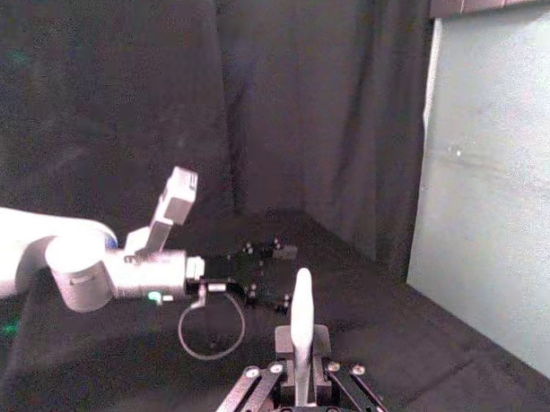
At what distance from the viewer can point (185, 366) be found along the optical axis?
1.509 ft

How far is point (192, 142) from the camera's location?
0.818m

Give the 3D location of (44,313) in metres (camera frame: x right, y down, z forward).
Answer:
(-0.366, 0.170, 0.557)

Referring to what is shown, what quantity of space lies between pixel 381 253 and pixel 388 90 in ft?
1.483

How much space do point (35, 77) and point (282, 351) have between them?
778 mm

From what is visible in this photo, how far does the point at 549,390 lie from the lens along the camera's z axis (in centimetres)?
41.9

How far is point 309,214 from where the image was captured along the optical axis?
1.002 metres

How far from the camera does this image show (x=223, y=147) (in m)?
0.846

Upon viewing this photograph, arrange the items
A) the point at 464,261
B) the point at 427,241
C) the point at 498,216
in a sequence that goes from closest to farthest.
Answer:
the point at 498,216
the point at 464,261
the point at 427,241

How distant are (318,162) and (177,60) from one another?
0.424 m

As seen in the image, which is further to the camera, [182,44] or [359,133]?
[359,133]

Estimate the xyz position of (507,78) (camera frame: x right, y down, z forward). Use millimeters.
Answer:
(470, -259, 705)

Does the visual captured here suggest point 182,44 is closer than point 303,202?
Yes

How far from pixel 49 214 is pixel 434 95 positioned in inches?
37.22

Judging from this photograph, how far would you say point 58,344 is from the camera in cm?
49.2

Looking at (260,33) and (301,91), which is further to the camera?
(301,91)

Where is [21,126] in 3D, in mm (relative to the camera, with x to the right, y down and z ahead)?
(-507, -159, 702)

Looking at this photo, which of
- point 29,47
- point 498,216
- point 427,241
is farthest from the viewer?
point 427,241

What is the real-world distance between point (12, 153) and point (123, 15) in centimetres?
35.9

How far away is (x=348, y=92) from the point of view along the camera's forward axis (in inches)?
34.17

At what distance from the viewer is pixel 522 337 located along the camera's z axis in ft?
2.512

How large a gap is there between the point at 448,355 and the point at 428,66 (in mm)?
663

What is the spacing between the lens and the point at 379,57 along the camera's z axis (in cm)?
83.9
